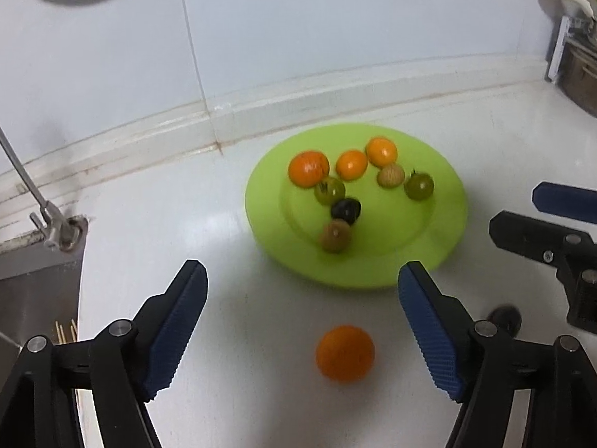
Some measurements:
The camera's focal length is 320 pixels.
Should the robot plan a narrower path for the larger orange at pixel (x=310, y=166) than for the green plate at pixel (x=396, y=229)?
yes
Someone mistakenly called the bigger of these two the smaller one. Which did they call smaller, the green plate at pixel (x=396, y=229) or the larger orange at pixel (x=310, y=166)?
the green plate
